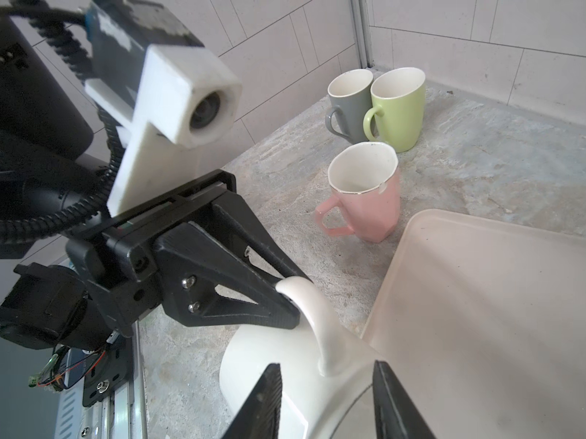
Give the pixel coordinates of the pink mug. (363, 197)
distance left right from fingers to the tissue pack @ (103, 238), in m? No tissue pack in view.
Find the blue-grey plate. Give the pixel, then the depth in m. Can't see any blue-grey plate.
